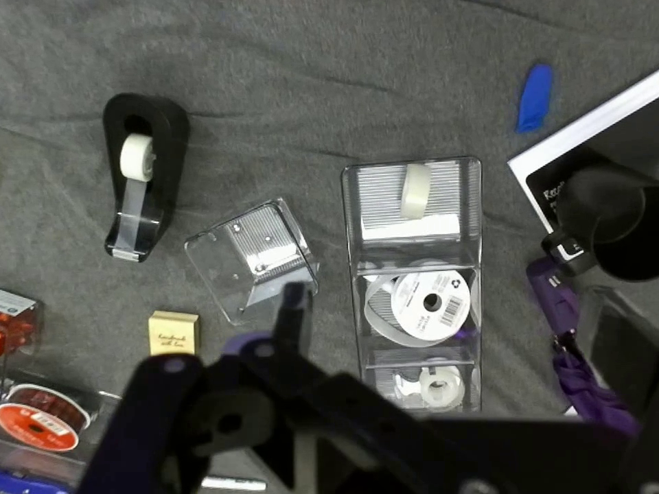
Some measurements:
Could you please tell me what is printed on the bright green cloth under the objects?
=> The cloth is actually grey, and it looks plain with no print.
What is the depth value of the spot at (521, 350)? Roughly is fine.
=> about 57 centimeters
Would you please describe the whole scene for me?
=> Various craft and desk items are spread over a wrinkled grey cloth, seen from above. There are clear plastic containers, rolls of tape and ribbon, a small yellow block and some blue and purple items. Dark parts of a gripper cover much of the bottom of the view.
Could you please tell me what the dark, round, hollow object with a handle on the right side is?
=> A black mug
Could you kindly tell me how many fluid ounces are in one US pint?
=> 16 US fluid ounces
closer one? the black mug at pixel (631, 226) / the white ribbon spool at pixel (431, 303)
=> the black mug
